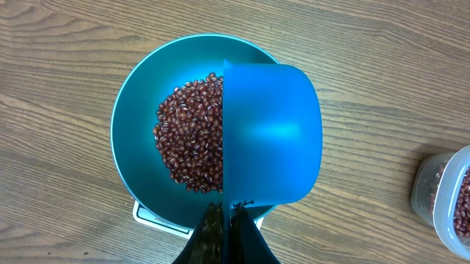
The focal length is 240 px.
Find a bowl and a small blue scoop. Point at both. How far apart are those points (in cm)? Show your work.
Bowl: at (189, 57), depth ~ 22.6 cm
Small blue scoop: at (283, 139), depth ~ 9.3 cm
Difference across the image ~ 9.5 cm
Depth difference = 22.6 - 9.3 = 13.3 cm
Straight-line distance = sqrt(difference across the image**2 + depth difference**2) = sqrt(9.5**2 + 13.3**2) = 16.3 cm
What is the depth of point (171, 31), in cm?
30.3
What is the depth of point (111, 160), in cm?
30.5
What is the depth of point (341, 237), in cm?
29.7
